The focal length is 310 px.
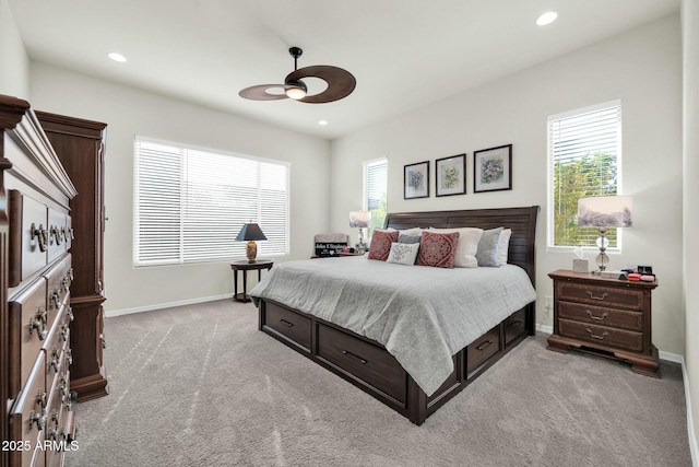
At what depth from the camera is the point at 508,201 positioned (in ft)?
12.2

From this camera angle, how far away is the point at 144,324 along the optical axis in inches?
141

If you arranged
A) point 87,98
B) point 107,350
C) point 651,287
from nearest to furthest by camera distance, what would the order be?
point 651,287, point 107,350, point 87,98

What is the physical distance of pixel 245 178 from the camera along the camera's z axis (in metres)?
5.17

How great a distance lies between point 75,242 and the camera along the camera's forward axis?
192cm

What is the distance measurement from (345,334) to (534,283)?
7.54 ft

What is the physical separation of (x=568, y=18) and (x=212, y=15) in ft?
10.2

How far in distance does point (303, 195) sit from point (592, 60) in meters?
4.51

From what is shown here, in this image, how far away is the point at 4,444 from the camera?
58 centimetres

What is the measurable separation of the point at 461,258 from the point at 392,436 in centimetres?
194

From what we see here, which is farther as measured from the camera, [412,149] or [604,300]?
[412,149]

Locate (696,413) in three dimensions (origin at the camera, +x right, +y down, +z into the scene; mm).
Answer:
(1608, 836, 1428)

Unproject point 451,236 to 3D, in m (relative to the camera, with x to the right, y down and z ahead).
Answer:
(1.08, 0.03, 3.26)

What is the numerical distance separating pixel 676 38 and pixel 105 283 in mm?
6445

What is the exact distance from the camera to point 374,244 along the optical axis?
386 cm

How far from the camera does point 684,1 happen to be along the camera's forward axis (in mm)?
2268

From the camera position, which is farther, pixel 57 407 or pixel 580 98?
pixel 580 98

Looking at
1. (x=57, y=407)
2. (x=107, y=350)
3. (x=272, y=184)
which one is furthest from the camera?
(x=272, y=184)

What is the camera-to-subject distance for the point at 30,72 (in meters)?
3.38

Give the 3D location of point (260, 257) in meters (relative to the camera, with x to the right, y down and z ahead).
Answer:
(-1.56, 0.42, 5.41)

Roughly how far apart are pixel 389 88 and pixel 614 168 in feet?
8.62

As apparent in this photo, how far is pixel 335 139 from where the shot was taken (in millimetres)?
6227

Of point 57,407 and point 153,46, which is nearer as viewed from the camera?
point 57,407
